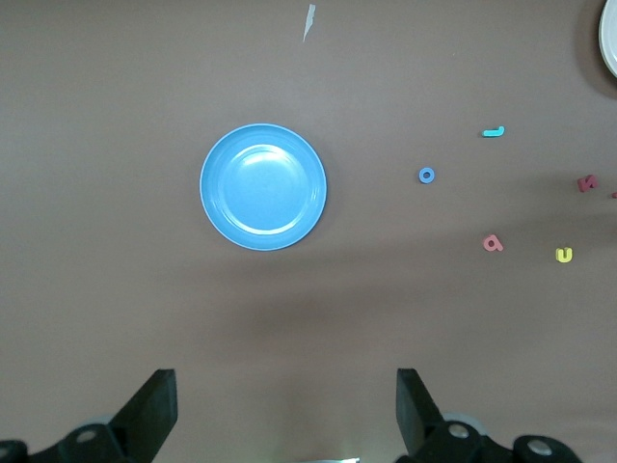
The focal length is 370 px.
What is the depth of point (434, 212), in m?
0.62
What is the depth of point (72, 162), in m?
0.60
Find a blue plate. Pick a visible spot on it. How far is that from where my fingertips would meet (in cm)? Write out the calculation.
Where the fingertips would meet: pixel (288, 377), depth ≈ 16.4 cm
Blue plate: pixel (262, 183), depth ≈ 60.0 cm
Ahead = object depth - fingertip depth = 60.0 - 16.4 = 43.6 cm
Right of the fingertips ≈ -6.8 cm
Down from the fingertips ≈ -14.6 cm
Distance = sqrt(ahead^2 + right^2 + down^2) = sqrt(43.6^2 + (-6.8)^2 + (-14.6)^2) = 46.5 cm
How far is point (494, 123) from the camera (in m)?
0.59
